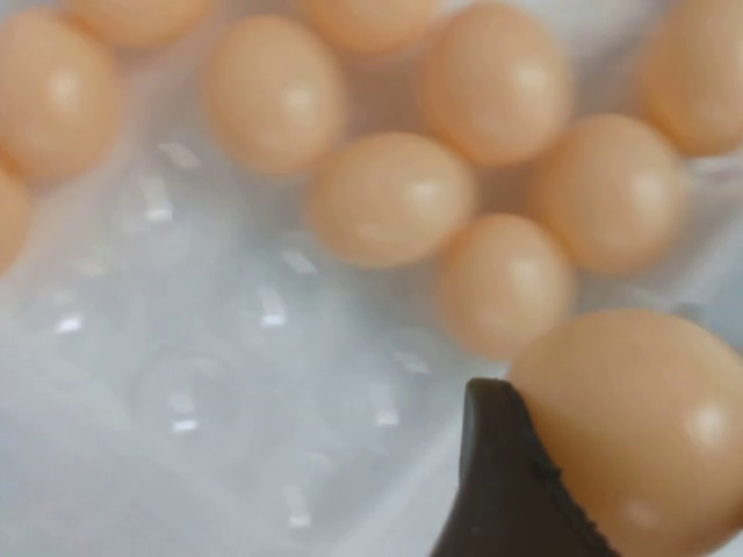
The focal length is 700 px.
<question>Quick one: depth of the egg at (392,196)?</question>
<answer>20.7cm</answer>
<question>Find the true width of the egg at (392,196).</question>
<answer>4.7cm</answer>
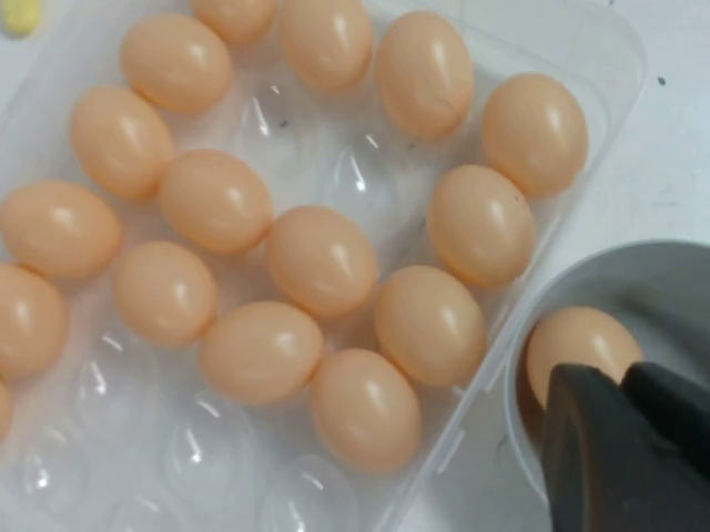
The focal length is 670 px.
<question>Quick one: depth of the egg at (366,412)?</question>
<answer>25.6cm</answer>
